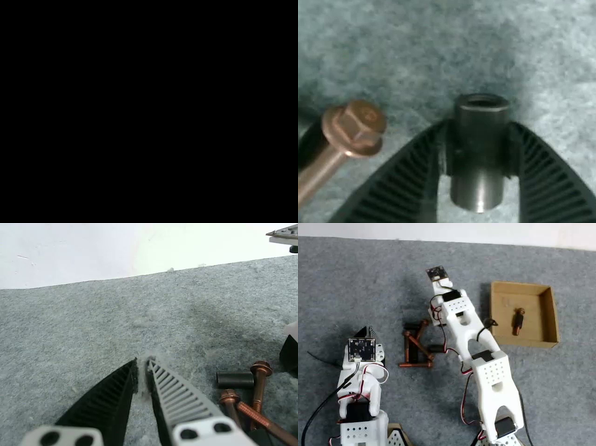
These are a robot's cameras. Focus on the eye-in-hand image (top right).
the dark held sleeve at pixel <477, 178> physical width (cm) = 2
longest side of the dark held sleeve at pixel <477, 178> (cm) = 4
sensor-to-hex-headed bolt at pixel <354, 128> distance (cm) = 10
